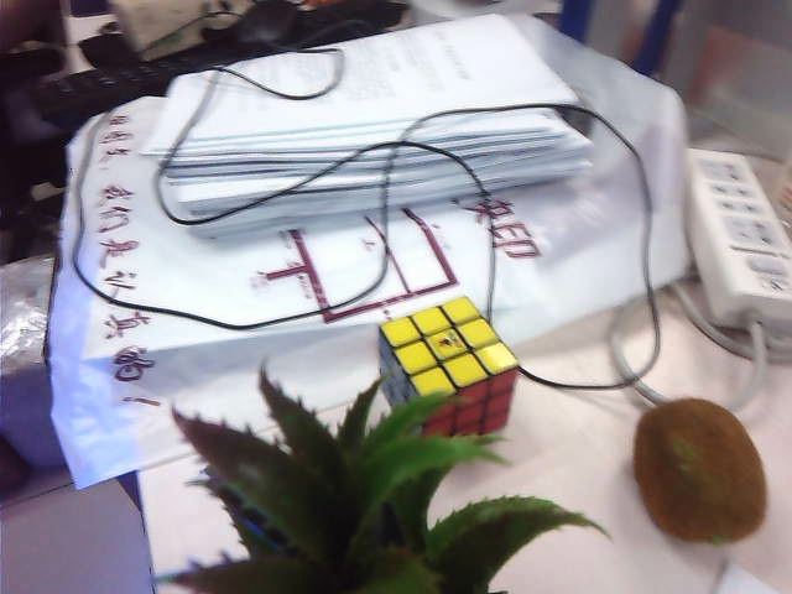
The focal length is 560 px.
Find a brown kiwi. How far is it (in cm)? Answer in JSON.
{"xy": [699, 470], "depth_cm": 26.2}
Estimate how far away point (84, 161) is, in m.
0.47
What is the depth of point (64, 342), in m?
0.35
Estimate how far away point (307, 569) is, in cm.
8.1
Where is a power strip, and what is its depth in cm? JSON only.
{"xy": [749, 236], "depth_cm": 39.1}
